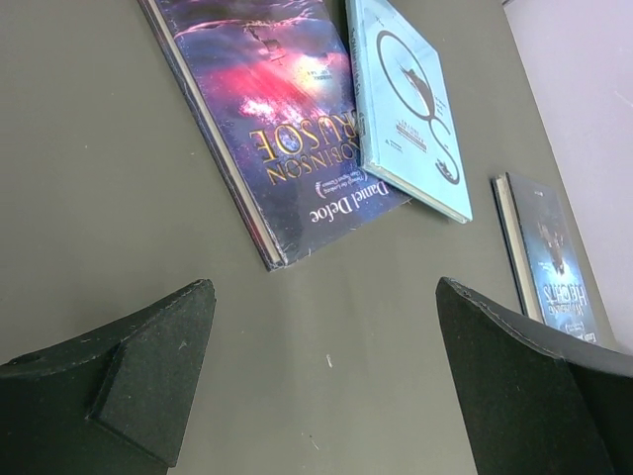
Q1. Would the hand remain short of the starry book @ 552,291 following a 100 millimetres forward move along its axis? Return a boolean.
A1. true

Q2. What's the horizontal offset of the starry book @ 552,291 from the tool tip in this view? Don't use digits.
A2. two hundred fifty-nine millimetres right

